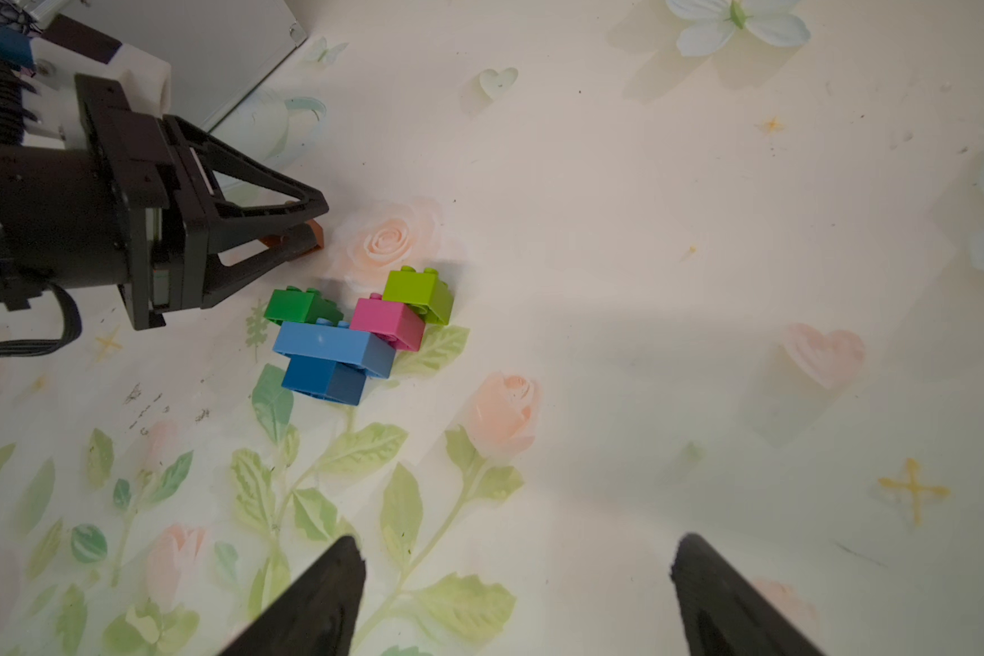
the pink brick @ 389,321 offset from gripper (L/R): left 0.08 m
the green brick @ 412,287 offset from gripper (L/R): left 0.07 m
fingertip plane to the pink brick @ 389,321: 0.14 m
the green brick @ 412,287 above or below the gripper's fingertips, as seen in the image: above
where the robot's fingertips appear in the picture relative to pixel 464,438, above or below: below
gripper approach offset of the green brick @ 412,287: 0.15 m
